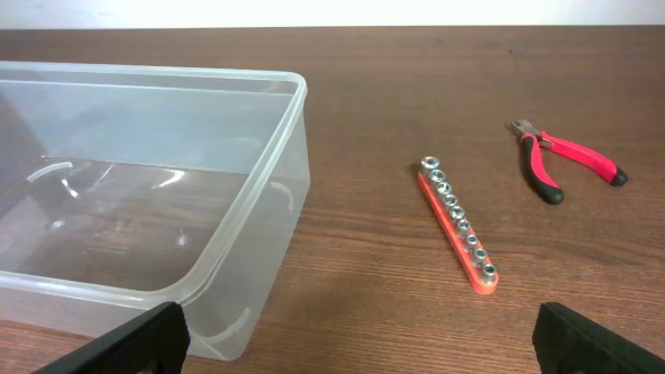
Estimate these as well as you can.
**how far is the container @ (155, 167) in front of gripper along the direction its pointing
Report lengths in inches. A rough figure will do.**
10 inches

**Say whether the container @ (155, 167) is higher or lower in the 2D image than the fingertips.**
Higher

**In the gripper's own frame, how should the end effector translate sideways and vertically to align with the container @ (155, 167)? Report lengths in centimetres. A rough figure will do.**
Left by 20 centimetres and down by 6 centimetres

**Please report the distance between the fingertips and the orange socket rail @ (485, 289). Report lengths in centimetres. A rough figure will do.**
17 centimetres

